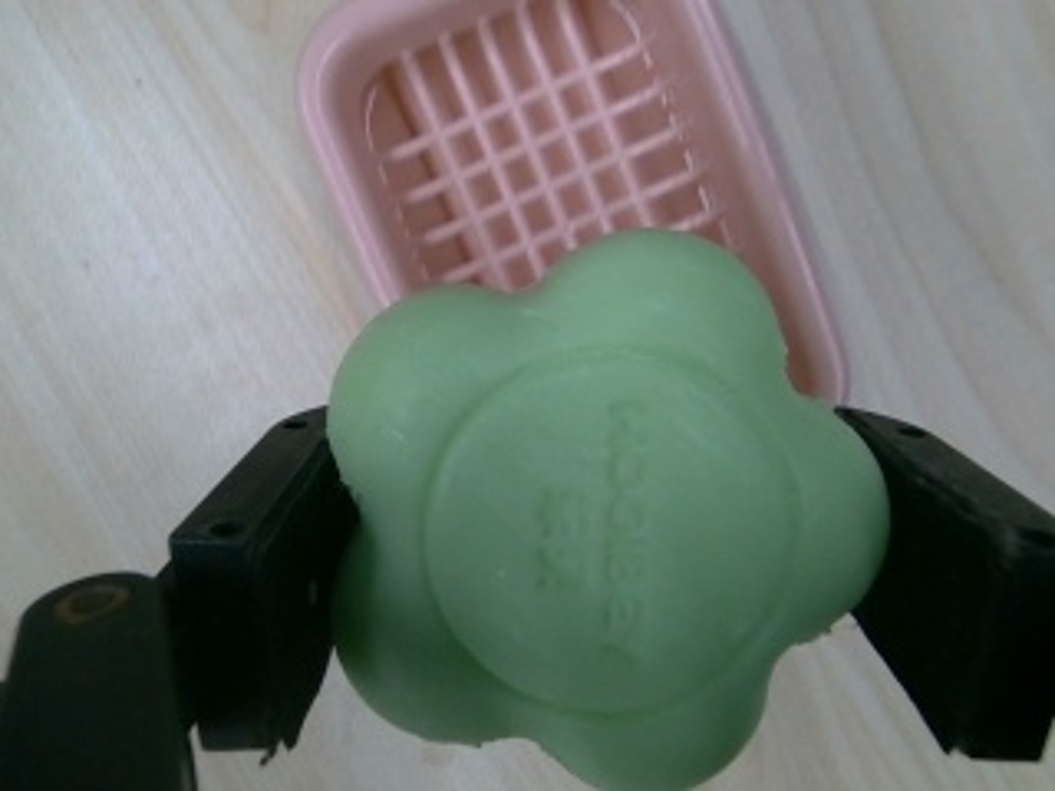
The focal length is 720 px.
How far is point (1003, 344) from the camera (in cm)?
17.9
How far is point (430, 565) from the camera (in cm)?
7.0
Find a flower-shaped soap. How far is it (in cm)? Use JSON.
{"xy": [608, 509], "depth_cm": 6.8}
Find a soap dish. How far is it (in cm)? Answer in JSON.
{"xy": [565, 149], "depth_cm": 16.0}
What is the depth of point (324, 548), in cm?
7.8
